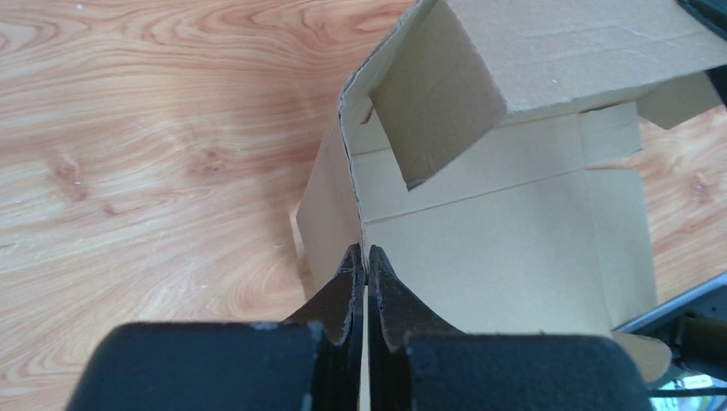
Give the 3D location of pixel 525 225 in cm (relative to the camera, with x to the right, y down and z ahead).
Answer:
(15.2, 1.6, 36.2)

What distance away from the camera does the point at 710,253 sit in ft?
1.49

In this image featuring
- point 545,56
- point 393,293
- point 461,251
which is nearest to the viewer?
point 393,293

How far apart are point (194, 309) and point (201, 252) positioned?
4.3 centimetres

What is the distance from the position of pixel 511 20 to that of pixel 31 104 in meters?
0.29

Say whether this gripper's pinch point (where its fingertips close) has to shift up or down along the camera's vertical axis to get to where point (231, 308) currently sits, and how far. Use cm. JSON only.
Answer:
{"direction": "down", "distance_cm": 5.9}

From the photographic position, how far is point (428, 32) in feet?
0.49

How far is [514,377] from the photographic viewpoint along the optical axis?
31 mm

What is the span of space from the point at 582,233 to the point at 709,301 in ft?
0.70

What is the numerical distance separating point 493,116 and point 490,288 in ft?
0.84

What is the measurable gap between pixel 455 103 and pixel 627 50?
76 mm

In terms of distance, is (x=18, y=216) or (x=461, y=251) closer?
(x=18, y=216)

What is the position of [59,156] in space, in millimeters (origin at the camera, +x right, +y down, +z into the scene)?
(-208, -35, 245)

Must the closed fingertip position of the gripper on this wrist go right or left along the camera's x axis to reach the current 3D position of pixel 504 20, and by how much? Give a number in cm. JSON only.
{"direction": "right", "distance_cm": 5.3}

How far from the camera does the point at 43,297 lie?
24.4 centimetres

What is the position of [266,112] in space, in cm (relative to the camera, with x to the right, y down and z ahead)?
(-8.1, -7.5, 28.7)

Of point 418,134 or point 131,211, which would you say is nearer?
point 418,134

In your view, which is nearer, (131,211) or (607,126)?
(131,211)

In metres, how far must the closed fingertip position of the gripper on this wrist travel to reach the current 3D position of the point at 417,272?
0.19

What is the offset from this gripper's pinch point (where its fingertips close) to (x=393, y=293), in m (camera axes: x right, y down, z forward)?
(0.007, 0.004, -0.055)

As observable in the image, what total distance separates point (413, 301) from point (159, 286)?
241mm

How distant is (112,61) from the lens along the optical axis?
254mm

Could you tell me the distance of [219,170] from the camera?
0.28 metres

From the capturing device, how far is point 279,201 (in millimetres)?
291

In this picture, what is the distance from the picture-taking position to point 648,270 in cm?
41.4

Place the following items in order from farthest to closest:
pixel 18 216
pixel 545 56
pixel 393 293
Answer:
1. pixel 18 216
2. pixel 545 56
3. pixel 393 293

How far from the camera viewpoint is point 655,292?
1.376ft
